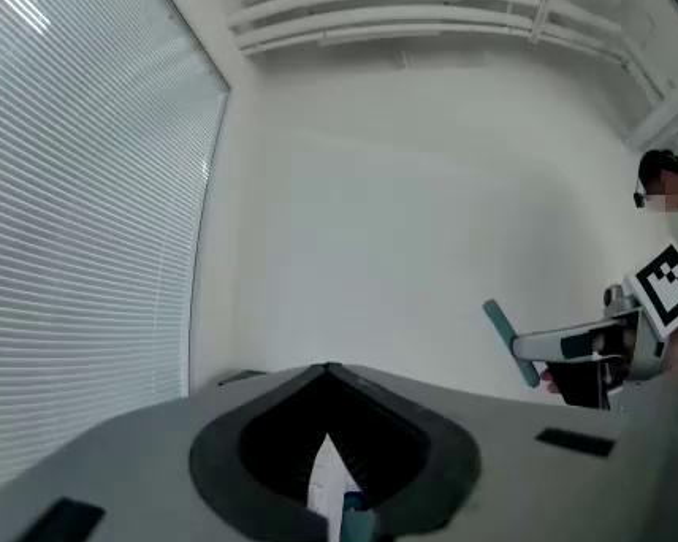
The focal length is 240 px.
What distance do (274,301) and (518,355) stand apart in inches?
41.10

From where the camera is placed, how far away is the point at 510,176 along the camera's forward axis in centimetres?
105.8

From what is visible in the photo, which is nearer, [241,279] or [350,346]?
[350,346]

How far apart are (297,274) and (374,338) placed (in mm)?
461

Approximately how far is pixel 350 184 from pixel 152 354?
3.766 feet

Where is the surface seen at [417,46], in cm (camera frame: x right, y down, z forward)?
(62.1, -164.1, 131.4)

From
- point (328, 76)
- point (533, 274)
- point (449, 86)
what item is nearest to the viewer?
point (533, 274)

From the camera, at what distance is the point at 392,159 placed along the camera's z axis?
117.0cm

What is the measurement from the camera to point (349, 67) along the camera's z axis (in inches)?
53.21

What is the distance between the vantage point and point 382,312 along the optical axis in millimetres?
1043

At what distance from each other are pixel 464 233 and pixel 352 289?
0.58 meters

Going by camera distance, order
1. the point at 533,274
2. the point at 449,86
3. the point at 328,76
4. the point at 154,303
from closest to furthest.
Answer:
the point at 154,303 → the point at 533,274 → the point at 449,86 → the point at 328,76

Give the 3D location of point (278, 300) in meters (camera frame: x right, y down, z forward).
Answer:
(-0.291, 0.144, 1.122)

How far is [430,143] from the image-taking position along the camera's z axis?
1155 mm

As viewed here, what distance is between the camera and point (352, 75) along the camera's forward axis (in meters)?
1.33

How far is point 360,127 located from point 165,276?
1.25 meters

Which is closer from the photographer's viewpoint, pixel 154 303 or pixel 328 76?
pixel 154 303

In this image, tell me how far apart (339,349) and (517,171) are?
4.180ft

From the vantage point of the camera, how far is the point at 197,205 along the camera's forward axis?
93.1 cm

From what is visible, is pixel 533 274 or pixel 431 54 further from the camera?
pixel 431 54

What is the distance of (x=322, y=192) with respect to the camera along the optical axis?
3.909 feet

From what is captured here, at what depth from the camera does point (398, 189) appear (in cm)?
113.4

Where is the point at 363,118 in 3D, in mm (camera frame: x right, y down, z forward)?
(158, -895, 1245)
